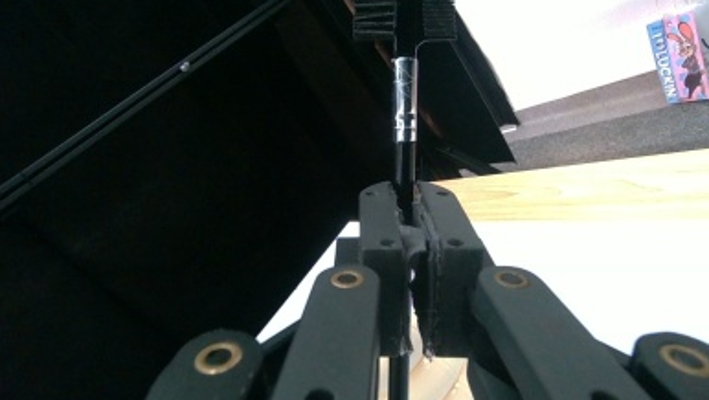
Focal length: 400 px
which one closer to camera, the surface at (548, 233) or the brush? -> the brush
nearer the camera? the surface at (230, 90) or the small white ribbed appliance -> no small white ribbed appliance in this image
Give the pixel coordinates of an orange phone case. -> not in this picture
